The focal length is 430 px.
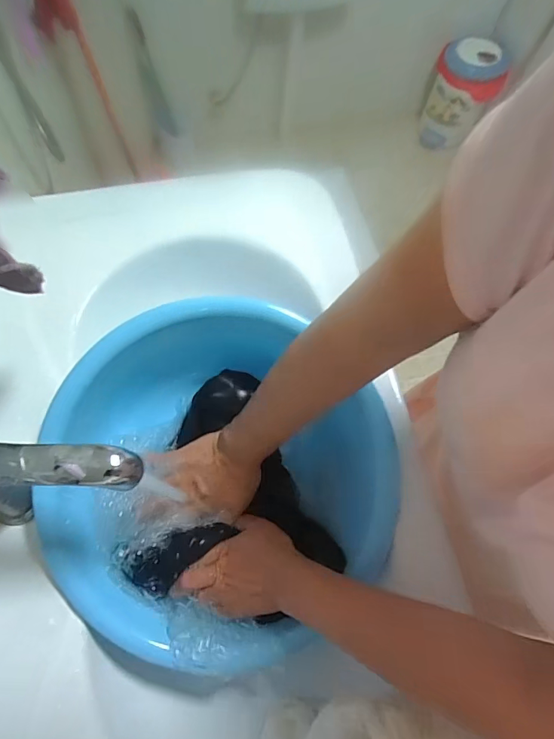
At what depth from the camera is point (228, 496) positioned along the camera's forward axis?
466mm

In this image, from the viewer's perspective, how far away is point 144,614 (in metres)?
0.409

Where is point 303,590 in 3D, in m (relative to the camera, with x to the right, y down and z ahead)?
(0.022, 0.199, 0.378)

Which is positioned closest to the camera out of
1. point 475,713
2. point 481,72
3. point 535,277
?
point 535,277

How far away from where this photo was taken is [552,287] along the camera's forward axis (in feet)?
0.741

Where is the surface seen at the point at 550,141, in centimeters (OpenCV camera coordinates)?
(11.7, -9.8, 20.7)

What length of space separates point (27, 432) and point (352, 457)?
374 mm

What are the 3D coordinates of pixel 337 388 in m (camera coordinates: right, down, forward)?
(0.049, 0.018, 0.373)

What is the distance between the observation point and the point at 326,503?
19.64 inches

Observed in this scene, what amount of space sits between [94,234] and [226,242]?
0.600 feet

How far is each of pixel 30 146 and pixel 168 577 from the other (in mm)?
826

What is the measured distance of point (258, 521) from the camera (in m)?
0.467

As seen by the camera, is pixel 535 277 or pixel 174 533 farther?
pixel 174 533

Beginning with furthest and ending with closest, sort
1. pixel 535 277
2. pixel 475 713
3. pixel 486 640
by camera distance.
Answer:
pixel 486 640, pixel 475 713, pixel 535 277

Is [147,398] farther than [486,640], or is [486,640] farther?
[147,398]

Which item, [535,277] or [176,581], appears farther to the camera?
[176,581]

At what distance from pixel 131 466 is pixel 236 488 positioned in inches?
6.43

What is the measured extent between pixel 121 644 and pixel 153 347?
0.290 metres

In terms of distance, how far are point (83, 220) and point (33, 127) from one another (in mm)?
376

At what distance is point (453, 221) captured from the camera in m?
0.255

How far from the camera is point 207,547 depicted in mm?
450

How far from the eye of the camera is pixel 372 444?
0.516 meters

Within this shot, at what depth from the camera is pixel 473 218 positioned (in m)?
0.245
